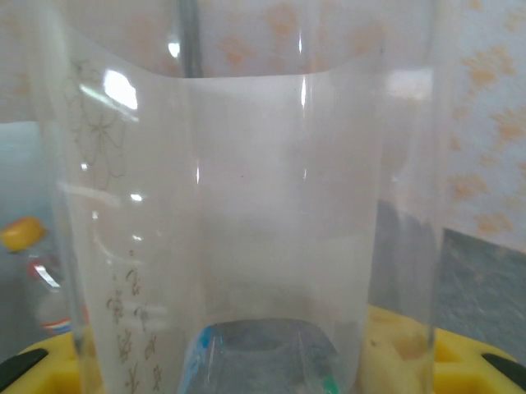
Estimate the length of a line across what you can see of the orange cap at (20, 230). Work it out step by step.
Actual size ≈ 2.4 cm
Endpoints: (16, 221), (29, 246)
Apparent size = √((29 − 16)² + (246 − 221)²) = 28 px
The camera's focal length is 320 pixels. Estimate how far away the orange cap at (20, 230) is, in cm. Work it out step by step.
Depth = focal length × actual size ÷ apparent size = 320 × 2.4 ÷ 28 = 27.4 cm
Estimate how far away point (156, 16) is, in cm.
46.8
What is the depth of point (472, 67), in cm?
41.5
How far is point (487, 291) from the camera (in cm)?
51.2
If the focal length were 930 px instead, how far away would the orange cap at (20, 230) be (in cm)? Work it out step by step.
Depth = focal length × actual size ÷ apparent size = 930 × 2.4 ÷ 28 = 79.7 cm
